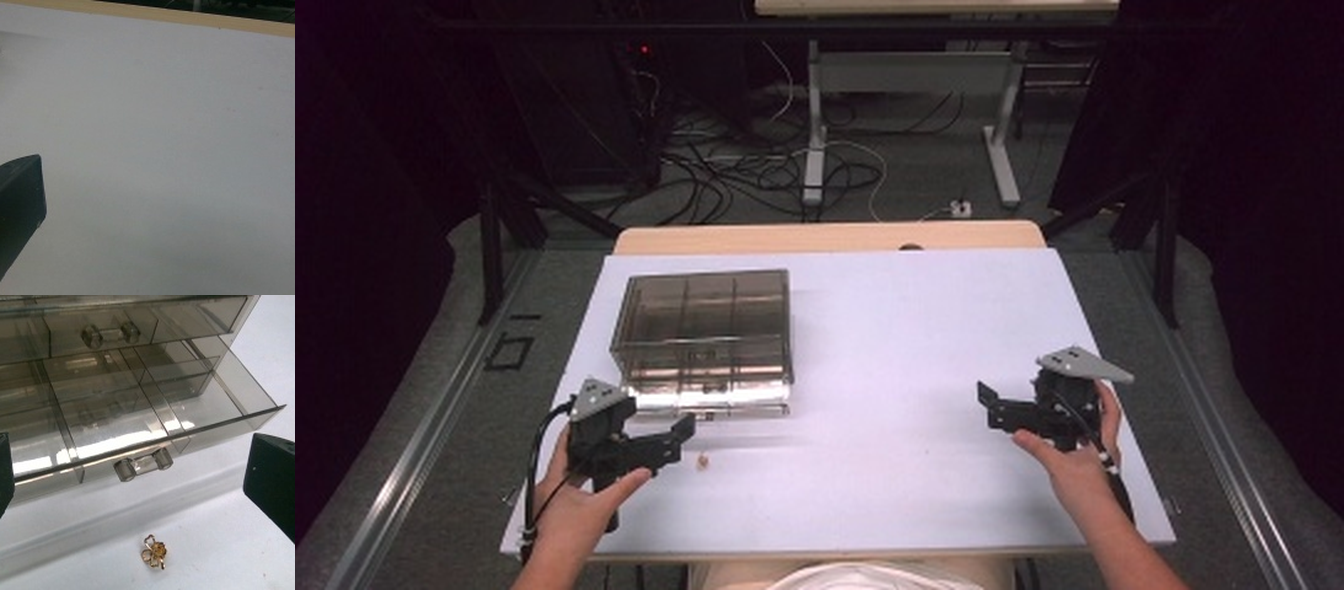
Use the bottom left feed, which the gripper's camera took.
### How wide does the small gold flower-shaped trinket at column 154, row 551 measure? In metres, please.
0.015 metres

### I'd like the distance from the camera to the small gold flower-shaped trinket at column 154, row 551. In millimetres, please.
171 millimetres

